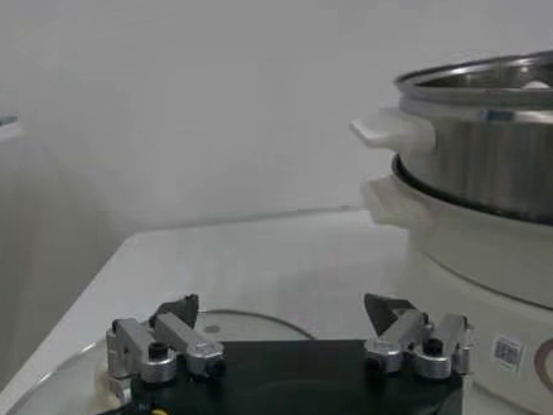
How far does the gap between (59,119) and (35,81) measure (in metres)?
0.064

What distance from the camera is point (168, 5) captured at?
1.903ft

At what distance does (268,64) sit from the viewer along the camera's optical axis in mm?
609

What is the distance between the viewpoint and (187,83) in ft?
2.034

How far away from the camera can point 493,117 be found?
0.239m

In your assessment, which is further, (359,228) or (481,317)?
(359,228)

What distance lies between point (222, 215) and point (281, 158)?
0.457ft

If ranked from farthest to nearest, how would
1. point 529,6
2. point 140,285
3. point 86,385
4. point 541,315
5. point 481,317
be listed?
point 529,6 → point 140,285 → point 86,385 → point 481,317 → point 541,315

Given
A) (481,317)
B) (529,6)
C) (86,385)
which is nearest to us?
(481,317)

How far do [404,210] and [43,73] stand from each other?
0.584m

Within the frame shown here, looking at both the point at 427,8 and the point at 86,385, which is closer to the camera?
the point at 86,385

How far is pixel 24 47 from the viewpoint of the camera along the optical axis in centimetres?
60.2

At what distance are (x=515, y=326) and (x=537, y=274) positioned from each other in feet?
0.129

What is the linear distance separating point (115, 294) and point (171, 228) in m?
0.215

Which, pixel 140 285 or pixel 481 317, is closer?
pixel 481 317

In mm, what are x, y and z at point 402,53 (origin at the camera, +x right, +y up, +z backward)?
(180, 220, -603)

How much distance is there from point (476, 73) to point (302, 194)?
325 mm

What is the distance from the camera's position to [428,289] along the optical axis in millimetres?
326

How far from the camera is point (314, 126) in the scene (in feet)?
2.108

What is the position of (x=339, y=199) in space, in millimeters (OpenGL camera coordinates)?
(102, 12, -685)

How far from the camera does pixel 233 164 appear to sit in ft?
2.185

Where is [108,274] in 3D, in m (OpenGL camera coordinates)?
(-0.231, -0.092, -0.560)

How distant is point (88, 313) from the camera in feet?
1.548
